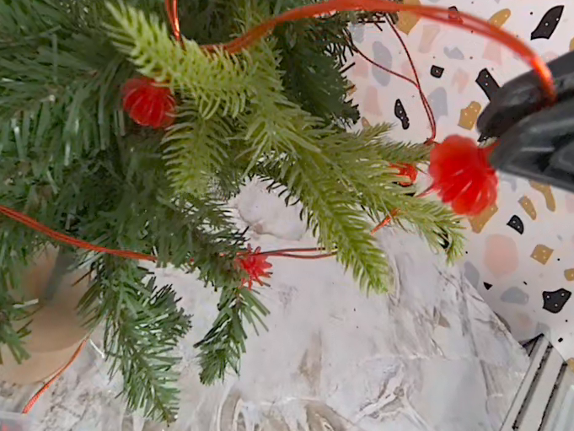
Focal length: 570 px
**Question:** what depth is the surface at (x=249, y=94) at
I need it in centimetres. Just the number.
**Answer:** 17.1

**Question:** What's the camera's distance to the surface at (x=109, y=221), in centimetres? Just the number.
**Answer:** 26.2

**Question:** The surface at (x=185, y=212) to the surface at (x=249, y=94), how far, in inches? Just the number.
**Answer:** 2.9

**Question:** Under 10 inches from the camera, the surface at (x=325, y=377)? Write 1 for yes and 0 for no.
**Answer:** 0

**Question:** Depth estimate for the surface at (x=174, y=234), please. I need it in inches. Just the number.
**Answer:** 9.0

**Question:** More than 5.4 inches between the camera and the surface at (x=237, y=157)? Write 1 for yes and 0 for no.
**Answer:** 1

